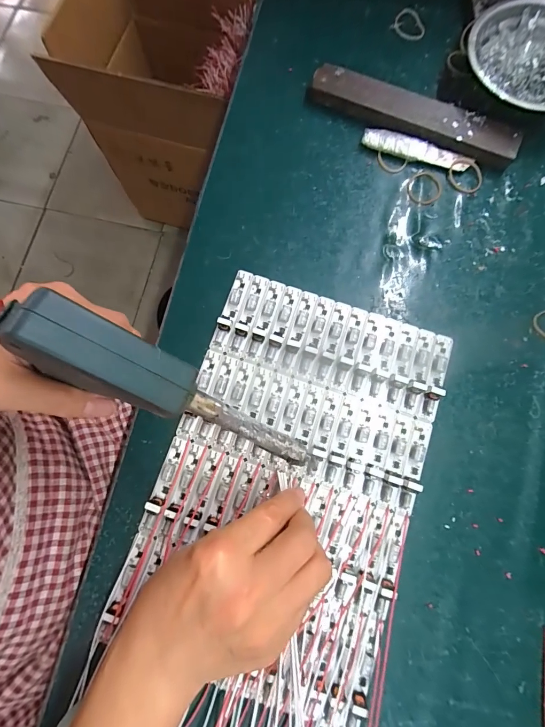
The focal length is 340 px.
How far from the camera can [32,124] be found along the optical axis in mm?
1282

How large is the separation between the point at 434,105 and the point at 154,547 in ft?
1.459

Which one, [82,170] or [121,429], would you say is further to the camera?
[82,170]

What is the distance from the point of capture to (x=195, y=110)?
24.46 inches

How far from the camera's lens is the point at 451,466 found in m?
0.270

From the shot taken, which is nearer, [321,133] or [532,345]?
[532,345]

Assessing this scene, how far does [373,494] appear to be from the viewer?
0.865 ft

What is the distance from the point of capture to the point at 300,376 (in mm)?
281

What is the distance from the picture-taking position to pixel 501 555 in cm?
25.8

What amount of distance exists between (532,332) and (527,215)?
11.1 cm

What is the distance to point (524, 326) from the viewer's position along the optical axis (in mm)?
292

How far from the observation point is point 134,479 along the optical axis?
0.873ft

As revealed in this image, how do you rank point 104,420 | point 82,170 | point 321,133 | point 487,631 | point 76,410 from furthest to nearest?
point 82,170
point 104,420
point 321,133
point 487,631
point 76,410

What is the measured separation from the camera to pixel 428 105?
12.20 inches

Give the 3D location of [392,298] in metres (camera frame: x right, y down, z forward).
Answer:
(0.104, -0.056, 0.294)

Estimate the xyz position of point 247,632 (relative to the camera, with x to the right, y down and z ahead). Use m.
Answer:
(-0.012, 0.133, 0.169)

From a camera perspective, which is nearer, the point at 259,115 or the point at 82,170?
the point at 259,115

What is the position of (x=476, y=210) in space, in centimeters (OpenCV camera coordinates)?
(18.6, -13.9, 31.0)

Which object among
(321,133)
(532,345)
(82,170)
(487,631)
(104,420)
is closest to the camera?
(487,631)

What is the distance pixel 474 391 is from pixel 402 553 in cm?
14.0

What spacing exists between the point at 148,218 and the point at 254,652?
118.0 centimetres

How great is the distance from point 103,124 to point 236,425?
0.919 metres

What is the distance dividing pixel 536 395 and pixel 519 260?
12.1 cm
